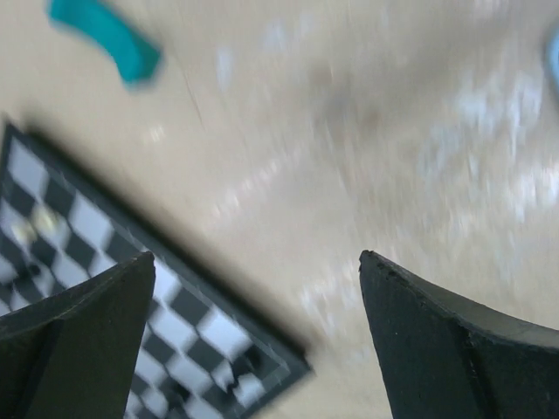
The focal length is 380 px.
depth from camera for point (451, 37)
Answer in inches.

Close to 7.6 in.

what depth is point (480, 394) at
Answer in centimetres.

Roughly 7.1 cm from the viewpoint.

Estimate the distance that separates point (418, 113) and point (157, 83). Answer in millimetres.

I'd say 170 mm.

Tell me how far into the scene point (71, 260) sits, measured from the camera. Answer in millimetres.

Looks like 329 mm.

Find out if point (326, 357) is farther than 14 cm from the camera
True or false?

True.

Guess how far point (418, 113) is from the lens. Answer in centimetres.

Somewhere near 21.1 cm.

